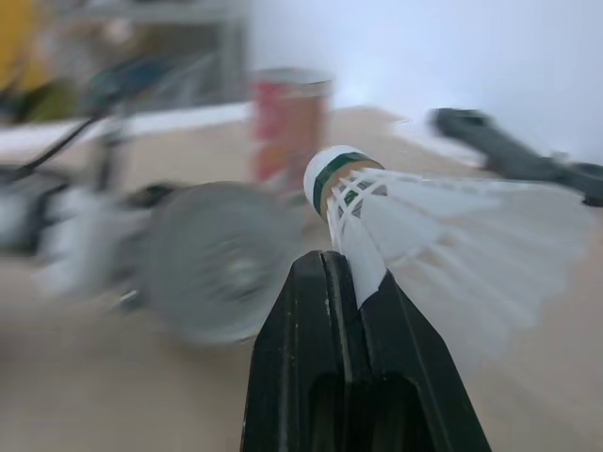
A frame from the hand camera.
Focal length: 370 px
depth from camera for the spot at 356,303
roughly 6.7 centimetres
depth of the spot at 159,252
roughly 14.8 centimetres
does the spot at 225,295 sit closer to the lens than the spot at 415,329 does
nope
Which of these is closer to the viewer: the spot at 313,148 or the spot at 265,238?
the spot at 265,238
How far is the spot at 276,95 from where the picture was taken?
roughly 30.4 centimetres
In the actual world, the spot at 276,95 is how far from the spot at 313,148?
roughly 5.8 centimetres
